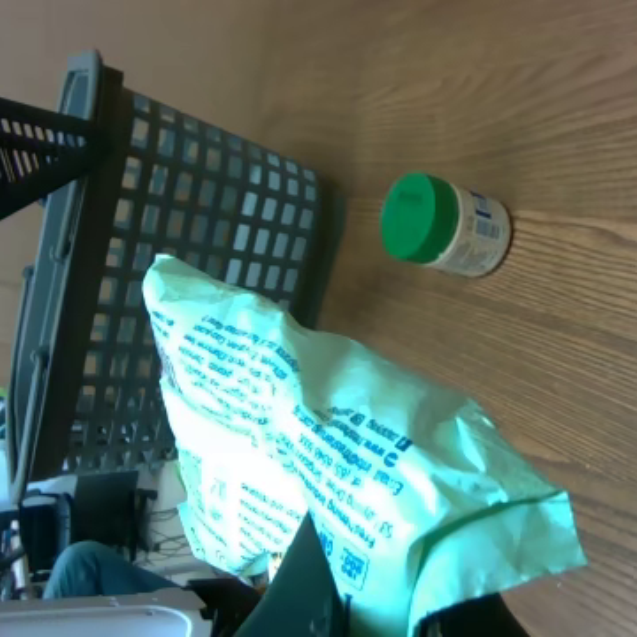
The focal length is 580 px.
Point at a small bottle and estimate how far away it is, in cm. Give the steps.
Location: (445, 223)
Endpoints: (382, 208), (509, 243)
Span in pixels = √((509 - 382)² + (243 - 208)²) = 132 px
True span ≈ 10.1 cm
Depth = focal length × true span / span in pixels = 580 × 10.1 / 132 = 44.4 cm
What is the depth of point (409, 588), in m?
0.063
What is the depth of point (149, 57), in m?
0.832
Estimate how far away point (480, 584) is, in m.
0.065
